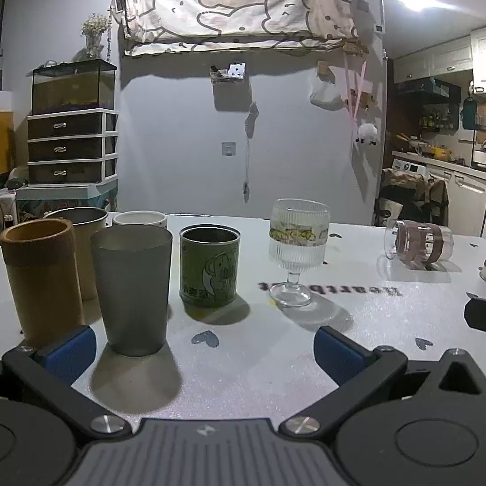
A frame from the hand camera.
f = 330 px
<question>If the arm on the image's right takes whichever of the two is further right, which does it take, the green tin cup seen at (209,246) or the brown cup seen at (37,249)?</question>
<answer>the green tin cup</answer>
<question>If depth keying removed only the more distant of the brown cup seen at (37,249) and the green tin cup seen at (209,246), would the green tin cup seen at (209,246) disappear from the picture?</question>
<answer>yes</answer>
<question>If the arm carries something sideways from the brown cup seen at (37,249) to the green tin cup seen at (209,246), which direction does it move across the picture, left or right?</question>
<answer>right</answer>
